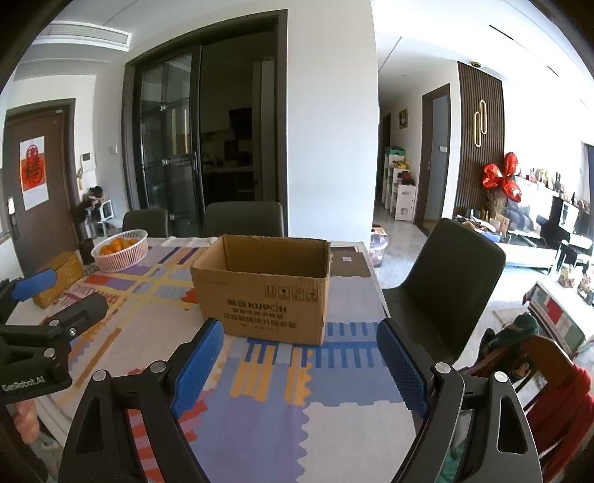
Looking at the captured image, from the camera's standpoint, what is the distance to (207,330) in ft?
0.319

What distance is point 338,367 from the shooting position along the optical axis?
35.0 cm

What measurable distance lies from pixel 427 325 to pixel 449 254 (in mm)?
269

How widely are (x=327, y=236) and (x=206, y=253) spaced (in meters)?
1.279

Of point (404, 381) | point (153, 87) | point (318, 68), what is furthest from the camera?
point (153, 87)

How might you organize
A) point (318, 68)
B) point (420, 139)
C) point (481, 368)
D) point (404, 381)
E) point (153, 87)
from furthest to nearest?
point (420, 139) → point (153, 87) → point (318, 68) → point (481, 368) → point (404, 381)

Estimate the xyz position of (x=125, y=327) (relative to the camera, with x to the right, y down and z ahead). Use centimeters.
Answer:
(-40.6, 16.6, 39.7)

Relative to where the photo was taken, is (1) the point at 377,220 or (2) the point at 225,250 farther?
(1) the point at 377,220

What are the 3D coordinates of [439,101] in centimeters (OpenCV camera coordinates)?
(200.6, -223.6, 228.9)

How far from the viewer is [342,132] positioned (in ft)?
4.258

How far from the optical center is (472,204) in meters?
2.003

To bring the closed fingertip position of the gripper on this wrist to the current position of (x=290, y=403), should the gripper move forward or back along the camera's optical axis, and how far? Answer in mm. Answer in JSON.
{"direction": "forward", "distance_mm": 160}

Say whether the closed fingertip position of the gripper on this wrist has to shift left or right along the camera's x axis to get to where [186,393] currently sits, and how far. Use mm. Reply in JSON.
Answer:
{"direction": "left", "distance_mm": 43}

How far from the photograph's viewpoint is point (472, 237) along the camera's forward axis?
599 mm

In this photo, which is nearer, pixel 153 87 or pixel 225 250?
pixel 225 250

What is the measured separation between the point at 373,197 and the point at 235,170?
99.48 inches

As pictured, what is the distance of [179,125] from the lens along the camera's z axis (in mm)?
1457

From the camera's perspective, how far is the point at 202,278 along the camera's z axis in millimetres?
355

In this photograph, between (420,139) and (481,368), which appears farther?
(420,139)

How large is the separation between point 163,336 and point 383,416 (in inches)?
17.00

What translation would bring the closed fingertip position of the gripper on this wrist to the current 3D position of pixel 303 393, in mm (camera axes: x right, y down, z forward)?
(4, 174, 177)

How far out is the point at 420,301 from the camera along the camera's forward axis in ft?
2.558

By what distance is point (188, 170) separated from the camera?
1631 mm

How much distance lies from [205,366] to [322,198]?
149.8cm

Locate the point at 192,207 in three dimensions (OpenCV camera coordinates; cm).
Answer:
(-92.4, -41.1, 178.0)

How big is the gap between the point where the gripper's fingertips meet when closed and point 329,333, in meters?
0.321

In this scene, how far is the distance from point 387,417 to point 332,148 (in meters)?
1.438
